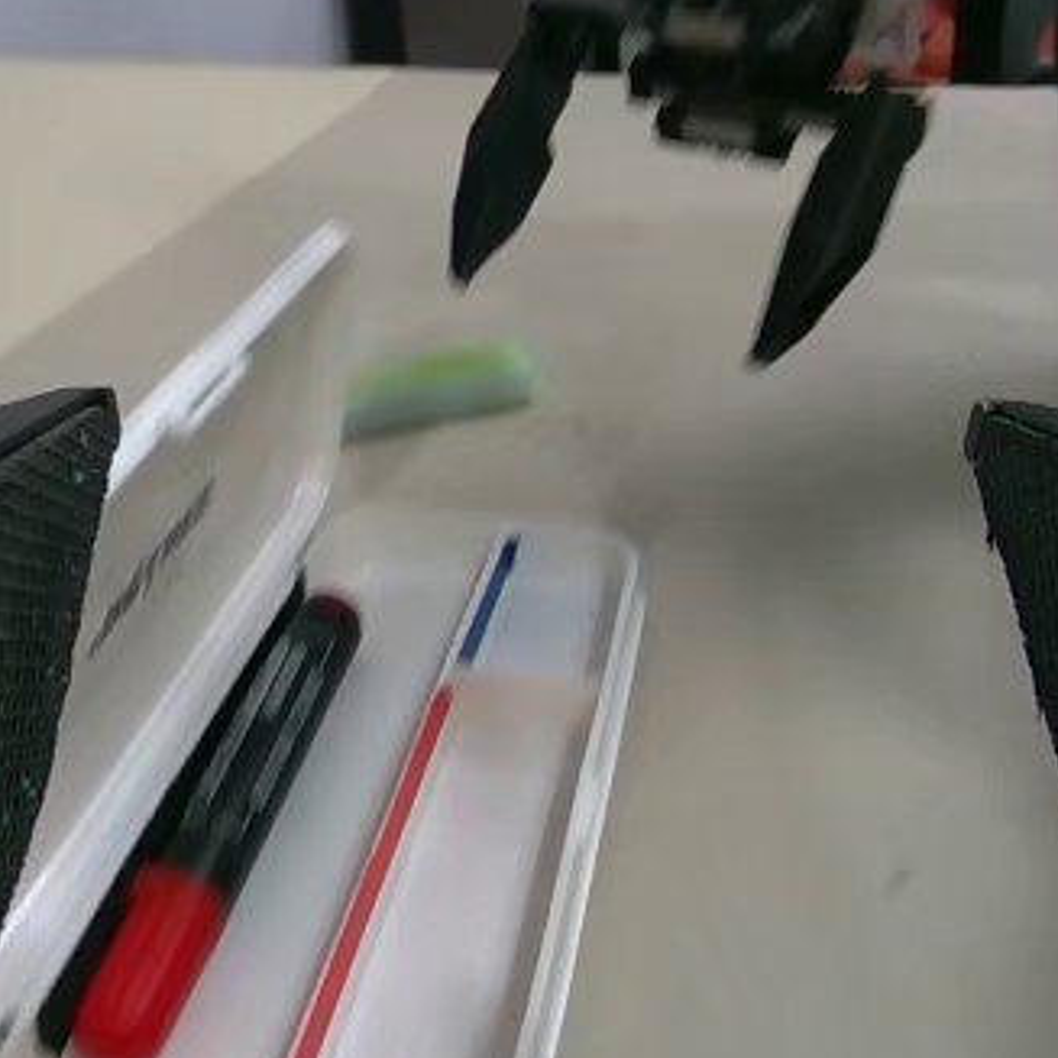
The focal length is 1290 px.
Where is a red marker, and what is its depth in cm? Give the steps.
Pixel: (179, 904)
Opposite edges: (183, 815), (256, 850)
Size in pixels = √((256 - 183)² + (850 - 815)²) = 81 px
True size ≈ 1.6 cm
Distance from the camera = focal length · true size / size in pixels = 1290 · 1.6 / 81 = 25.5 cm
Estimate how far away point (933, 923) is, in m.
0.234
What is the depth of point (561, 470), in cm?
38.2
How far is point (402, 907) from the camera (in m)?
0.242
